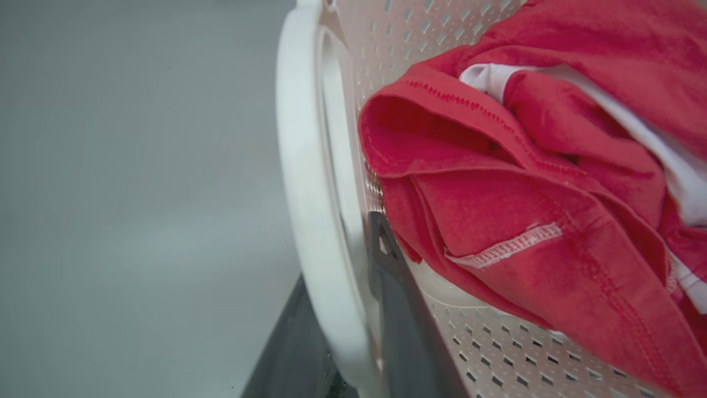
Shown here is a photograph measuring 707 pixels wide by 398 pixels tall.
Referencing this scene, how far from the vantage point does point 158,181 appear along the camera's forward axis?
1.186 ft

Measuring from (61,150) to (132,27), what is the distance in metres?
0.20

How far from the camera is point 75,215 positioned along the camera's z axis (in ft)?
1.16

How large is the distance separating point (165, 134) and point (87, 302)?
10.14 inches

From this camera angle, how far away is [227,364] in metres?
0.35

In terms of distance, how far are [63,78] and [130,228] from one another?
9.52 inches

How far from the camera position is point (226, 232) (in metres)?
0.36

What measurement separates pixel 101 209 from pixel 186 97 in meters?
0.19

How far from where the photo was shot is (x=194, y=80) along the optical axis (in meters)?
0.37

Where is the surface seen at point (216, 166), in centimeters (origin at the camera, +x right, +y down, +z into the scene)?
(-18.8, -6.0, 36.5)

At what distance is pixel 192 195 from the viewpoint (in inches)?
14.27

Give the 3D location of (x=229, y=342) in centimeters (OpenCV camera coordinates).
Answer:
(-16.8, 17.8, 35.7)

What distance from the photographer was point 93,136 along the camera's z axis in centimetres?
35.9

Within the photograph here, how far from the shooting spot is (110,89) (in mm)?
362

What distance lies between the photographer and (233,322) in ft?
1.18

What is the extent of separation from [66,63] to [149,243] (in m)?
0.29

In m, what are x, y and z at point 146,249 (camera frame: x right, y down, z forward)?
(-0.284, 0.053, 0.359)

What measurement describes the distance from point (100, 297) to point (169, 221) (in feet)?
0.48
